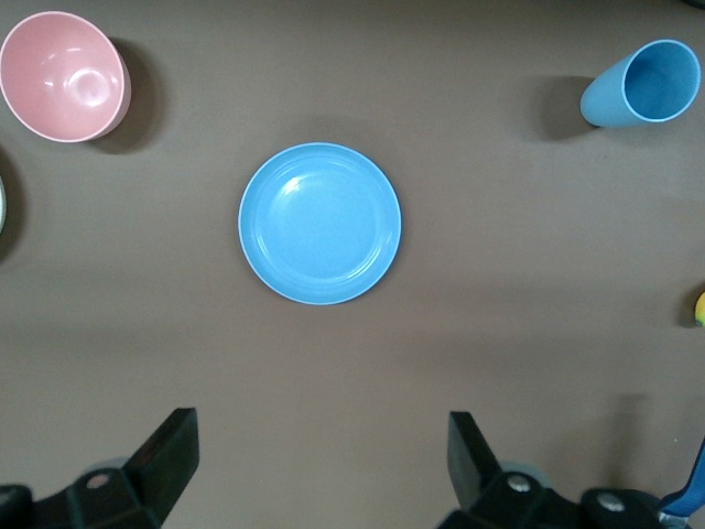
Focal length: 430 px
Looking through the camera, the blue plate at (320, 224) is about 539 millimeters away.
Looking through the camera, the blue cup at (642, 85) is about 487 millimeters away.
The distance from the camera to pixel (394, 317) comes out to 565 millimeters.
